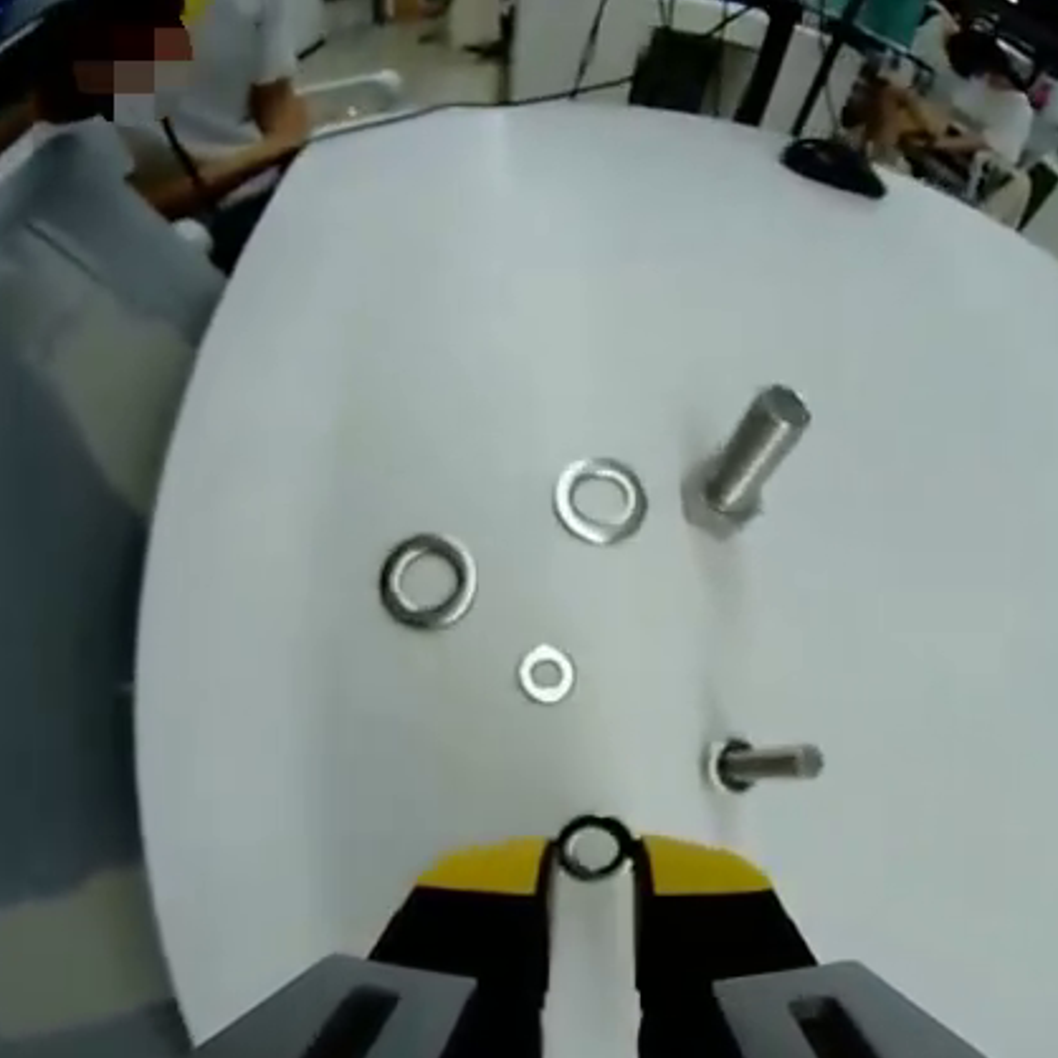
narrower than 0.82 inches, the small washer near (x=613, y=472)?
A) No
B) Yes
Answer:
A
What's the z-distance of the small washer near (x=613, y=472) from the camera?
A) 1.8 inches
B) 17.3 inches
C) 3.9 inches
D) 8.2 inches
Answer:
D
